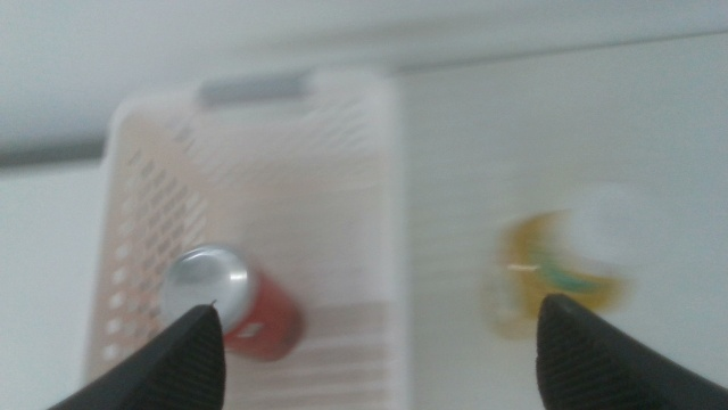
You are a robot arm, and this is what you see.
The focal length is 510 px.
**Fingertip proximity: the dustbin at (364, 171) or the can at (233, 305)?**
the can

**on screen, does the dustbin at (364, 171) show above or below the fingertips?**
above

